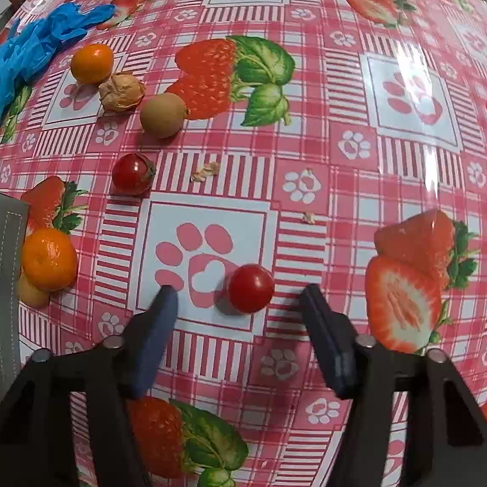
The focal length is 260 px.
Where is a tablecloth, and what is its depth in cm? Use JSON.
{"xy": [330, 147], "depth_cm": 13.7}
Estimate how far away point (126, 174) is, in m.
0.128
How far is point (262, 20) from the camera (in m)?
0.159
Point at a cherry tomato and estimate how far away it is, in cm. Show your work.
Pixel: (251, 288)
Edge pixels: (233, 271), (267, 305)
Size in the image = sqrt((267 - 233)^2 + (305 - 271)^2) = 48 px
True size ≈ 2.2 cm
Depth = focal length * true size / size in the image = 260 * 2.2 / 48 = 11.9 cm
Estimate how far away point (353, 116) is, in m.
0.138
